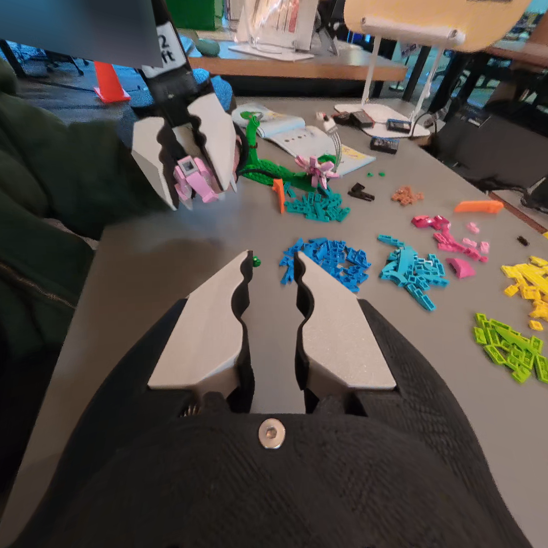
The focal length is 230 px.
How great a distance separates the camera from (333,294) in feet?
0.319

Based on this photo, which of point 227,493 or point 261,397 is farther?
point 261,397

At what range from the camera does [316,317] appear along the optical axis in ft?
0.281

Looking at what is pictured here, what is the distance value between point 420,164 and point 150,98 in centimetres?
46.5

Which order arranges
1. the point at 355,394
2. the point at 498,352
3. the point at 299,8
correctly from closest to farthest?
the point at 355,394, the point at 498,352, the point at 299,8

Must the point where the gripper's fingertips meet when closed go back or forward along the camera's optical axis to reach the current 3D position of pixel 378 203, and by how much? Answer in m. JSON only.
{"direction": "forward", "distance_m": 0.198}

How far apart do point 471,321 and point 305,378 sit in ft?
0.793

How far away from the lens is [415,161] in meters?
0.450

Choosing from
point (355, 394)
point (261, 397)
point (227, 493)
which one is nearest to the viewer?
point (227, 493)

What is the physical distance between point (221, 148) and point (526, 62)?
7.334 feet

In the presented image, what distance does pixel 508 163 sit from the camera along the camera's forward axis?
0.439 m

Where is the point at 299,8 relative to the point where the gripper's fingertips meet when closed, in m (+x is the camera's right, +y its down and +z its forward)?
(0.073, -0.732, 0.492)

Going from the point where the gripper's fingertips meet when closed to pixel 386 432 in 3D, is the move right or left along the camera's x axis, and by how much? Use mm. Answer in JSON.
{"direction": "right", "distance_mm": 25}

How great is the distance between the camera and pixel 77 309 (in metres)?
0.208

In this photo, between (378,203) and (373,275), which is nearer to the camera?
(373,275)

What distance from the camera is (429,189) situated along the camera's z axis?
387 millimetres

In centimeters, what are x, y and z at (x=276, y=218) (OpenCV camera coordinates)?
(0.4, -7.5, 31.2)

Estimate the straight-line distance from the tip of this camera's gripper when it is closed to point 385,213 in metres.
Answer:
0.254

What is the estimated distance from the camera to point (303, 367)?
0.072 metres

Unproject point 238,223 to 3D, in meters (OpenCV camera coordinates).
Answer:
(-0.047, -0.067, 0.301)

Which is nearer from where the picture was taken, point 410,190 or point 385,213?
point 385,213

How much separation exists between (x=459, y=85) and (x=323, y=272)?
105.49 inches

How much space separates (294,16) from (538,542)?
1.050m

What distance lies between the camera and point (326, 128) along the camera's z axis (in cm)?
28.4

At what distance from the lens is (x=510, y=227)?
332mm

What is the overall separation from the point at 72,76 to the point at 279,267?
15.021ft

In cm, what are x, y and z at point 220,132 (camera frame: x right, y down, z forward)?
(-3.6, -9.5, 15.4)
